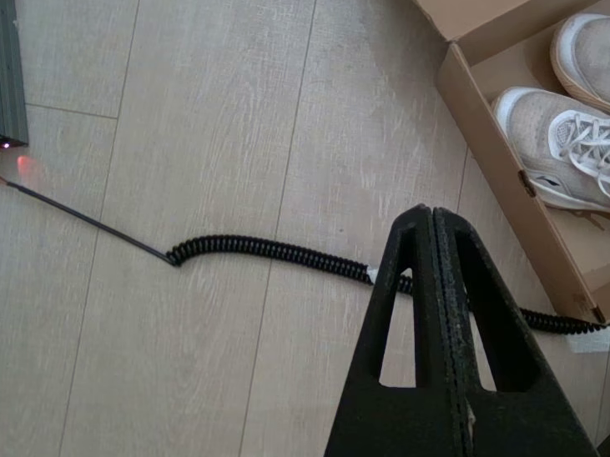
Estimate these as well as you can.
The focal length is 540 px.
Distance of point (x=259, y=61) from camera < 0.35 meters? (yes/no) No.
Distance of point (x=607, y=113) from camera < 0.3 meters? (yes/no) No.
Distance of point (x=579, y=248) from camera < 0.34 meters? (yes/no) No.
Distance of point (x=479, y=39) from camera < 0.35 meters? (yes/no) No.
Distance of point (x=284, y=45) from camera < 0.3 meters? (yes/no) No.
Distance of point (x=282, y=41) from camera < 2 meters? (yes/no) Yes.
